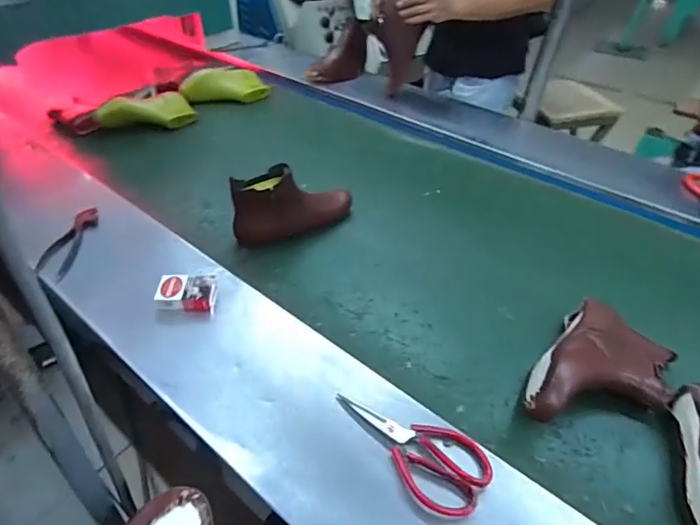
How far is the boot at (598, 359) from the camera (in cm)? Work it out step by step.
Edge pixels: (522, 394), (672, 394)
Physical span ≈ 21.2 cm
Span in the image = 672 - 522 = 150 px
Focal length ≈ 470 px
Distance from the camera = focal length * physical span / span in the image = 470 * 21.2 / 150 = 66.4 cm
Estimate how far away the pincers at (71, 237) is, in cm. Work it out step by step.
Edge pixels: (98, 212), (54, 281)
Physical span ≈ 15.1 cm
Span in the image = sqrt((98 - 54)^2 + (281 - 212)^2) = 82 px
Distance from the camera = focal length * physical span / span in the image = 470 * 15.1 / 82 = 86.5 cm
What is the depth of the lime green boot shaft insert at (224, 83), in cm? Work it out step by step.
Edge pixels: (178, 87), (269, 87)
Physical span ≈ 27.4 cm
Span in the image = 269 - 178 = 91 px
Distance from the camera = focal length * physical span / span in the image = 470 * 27.4 / 91 = 141.5 cm
